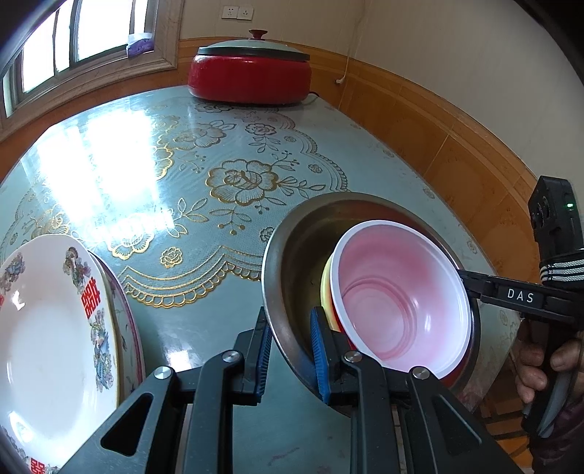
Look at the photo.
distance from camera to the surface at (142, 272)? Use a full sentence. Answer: The z-distance from the camera to the surface at (142, 272) is 0.162 m.
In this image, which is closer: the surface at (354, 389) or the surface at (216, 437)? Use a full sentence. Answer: The surface at (354, 389) and the surface at (216, 437) differ in depth, and the closer of them is the surface at (216, 437).
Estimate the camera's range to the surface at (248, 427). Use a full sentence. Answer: In this image, the depth of the surface at (248, 427) is roughly 0.114 m.
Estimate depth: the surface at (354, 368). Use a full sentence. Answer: The depth of the surface at (354, 368) is 0.071 m.
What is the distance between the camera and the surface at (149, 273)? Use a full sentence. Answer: The depth of the surface at (149, 273) is 0.163 m.
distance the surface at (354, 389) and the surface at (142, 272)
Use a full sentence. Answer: The straight-line distance between the surface at (354, 389) and the surface at (142, 272) is 0.180 m.
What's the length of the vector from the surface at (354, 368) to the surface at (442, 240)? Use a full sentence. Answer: The distance separating the surface at (354, 368) and the surface at (442, 240) is roughly 0.170 m.
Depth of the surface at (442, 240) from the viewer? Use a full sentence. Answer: The camera depth at the surface at (442, 240) is 0.177 m.
